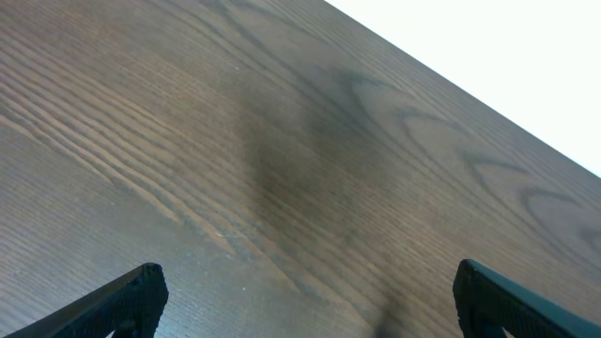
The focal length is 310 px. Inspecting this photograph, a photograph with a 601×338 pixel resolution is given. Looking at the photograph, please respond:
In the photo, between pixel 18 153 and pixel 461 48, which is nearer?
pixel 18 153

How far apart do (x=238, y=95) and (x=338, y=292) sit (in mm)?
239

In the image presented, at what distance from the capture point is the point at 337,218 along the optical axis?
1.091 feet

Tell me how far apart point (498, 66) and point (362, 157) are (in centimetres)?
19.9

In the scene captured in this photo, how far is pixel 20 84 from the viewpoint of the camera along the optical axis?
0.29 m

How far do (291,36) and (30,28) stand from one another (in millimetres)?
279

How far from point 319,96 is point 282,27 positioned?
0.344 ft

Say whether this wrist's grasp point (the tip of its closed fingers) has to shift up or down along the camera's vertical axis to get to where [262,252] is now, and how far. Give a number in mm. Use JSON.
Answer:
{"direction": "down", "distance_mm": 48}

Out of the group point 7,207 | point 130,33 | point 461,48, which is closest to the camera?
point 7,207

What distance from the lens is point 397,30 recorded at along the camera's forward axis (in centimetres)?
39.5

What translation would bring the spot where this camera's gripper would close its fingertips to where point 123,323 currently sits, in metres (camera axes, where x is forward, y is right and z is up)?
(-0.019, -0.045, -0.005)

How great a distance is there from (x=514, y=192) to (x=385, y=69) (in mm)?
236

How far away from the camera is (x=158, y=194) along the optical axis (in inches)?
11.62

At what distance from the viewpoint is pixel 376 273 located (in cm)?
32.5

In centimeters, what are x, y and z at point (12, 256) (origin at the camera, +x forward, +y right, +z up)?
(25.3, -24.3, -7.3)

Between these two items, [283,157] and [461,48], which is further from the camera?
[461,48]

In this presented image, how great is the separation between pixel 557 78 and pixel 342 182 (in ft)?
0.89

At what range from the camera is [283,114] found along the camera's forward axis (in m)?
0.35

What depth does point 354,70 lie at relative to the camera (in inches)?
15.62

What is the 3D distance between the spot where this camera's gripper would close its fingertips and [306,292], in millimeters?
225

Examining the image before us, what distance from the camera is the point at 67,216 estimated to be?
0.888 feet

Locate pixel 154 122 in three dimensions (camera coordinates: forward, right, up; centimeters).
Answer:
(31.5, -15.4, 4.9)

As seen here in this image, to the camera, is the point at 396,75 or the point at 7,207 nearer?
the point at 7,207

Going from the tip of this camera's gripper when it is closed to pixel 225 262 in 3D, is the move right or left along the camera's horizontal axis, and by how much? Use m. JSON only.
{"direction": "left", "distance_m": 0.073}

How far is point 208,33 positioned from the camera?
361 mm

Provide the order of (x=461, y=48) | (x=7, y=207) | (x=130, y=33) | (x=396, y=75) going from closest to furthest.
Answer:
(x=7, y=207) → (x=130, y=33) → (x=461, y=48) → (x=396, y=75)

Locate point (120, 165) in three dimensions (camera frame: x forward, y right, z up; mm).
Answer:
(294, -177, 4)
